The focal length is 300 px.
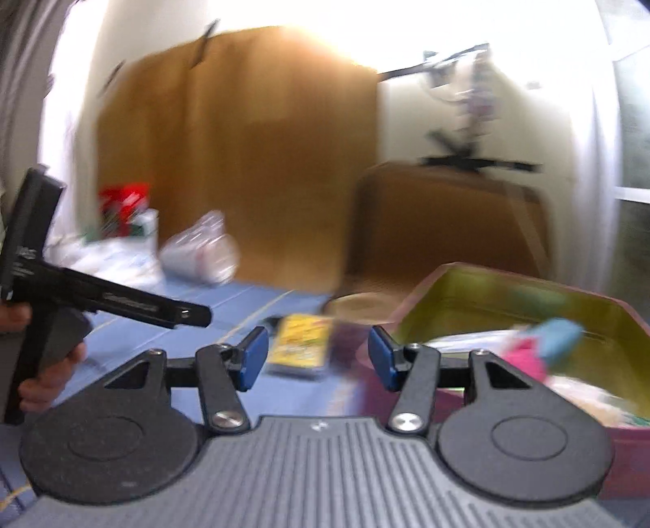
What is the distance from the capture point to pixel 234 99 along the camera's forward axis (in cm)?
55.7

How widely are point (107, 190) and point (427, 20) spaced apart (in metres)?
0.758

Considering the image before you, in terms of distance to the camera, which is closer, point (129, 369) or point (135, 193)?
point (129, 369)

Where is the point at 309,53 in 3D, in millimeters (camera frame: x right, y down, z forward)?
(-14, -410, 497)

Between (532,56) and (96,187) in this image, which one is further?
(96,187)

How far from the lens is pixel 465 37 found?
421 mm

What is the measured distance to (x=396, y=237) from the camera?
506 mm

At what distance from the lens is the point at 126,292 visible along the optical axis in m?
0.181

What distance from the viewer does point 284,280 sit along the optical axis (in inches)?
23.96

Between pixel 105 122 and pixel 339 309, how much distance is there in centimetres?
82.4

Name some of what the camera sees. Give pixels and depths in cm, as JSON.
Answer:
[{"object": "yellow packet", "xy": [301, 343], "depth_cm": 30.3}, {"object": "pink box", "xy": [508, 284], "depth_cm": 38.4}]

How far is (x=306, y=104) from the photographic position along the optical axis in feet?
1.723

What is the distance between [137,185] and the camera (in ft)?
1.861

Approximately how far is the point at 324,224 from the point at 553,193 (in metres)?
0.472

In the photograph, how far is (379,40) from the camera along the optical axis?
464mm

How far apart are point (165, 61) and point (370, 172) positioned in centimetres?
58.6

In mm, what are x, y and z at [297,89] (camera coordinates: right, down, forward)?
(-36, -333, 522)
